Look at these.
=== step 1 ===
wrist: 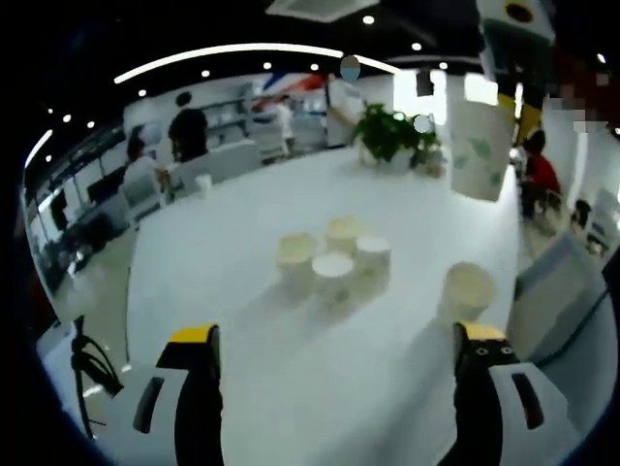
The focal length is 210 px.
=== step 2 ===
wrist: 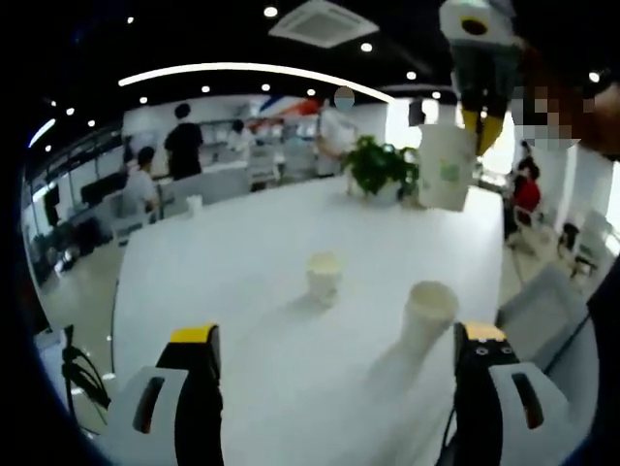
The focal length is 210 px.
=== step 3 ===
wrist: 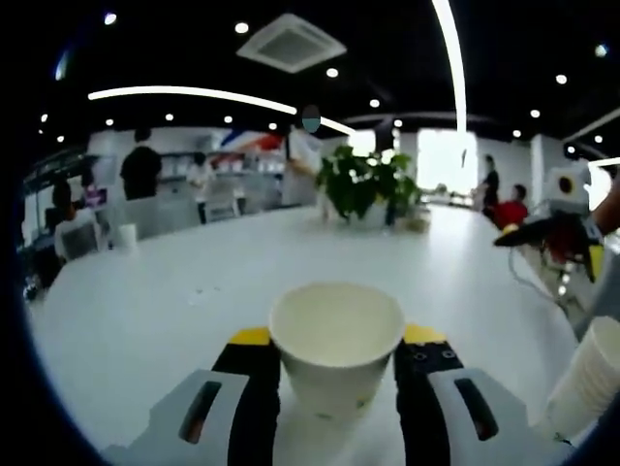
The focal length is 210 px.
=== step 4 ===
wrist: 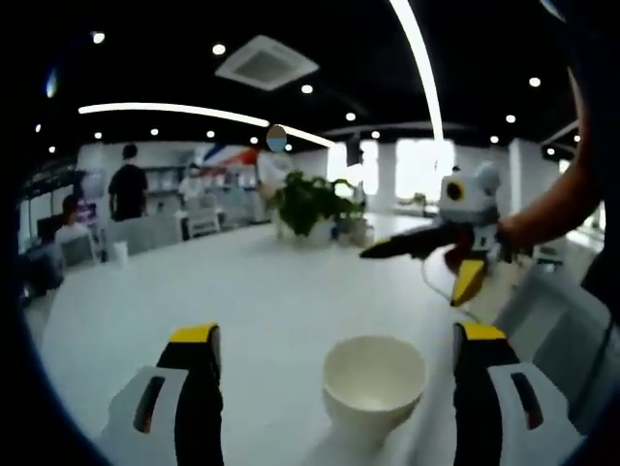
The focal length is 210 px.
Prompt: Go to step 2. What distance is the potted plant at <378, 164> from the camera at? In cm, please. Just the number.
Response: 76.5

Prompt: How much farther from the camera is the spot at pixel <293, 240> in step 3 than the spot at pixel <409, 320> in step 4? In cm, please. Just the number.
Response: 26.3

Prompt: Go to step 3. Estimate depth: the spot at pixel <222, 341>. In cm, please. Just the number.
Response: 19.5

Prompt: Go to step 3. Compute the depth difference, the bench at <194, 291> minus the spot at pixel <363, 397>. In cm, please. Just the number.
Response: 20.7

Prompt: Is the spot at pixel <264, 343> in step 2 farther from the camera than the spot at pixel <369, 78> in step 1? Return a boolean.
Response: false

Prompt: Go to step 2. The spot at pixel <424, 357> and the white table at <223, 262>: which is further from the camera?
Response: white table at <223, 262>

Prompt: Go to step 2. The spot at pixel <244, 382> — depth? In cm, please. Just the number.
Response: 21.8

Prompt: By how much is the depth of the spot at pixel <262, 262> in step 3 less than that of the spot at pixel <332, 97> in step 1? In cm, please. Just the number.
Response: 85.2

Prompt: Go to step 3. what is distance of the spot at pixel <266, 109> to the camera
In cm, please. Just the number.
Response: 477.4

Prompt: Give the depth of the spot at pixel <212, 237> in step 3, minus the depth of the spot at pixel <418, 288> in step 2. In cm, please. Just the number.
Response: 35.7

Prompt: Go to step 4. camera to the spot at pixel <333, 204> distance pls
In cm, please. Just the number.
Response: 77.8

